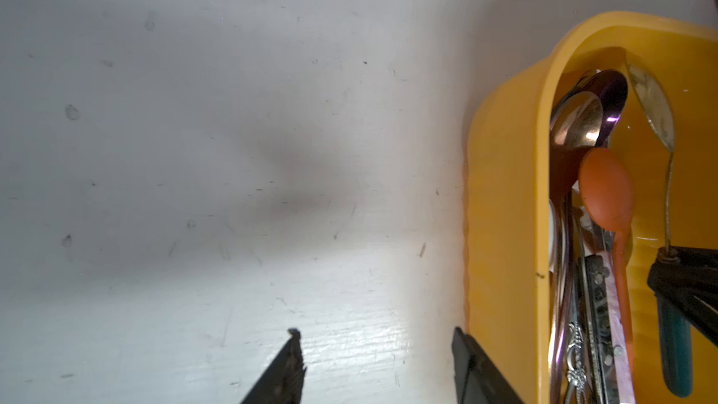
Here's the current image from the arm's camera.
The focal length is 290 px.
> Give the end-effector-frame move to the orange spoon, all three parts. Answer in cm. No need to be exact. Answer in JSON. Positive means left and up and forward.
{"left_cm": -13, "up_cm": 1, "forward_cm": 8}
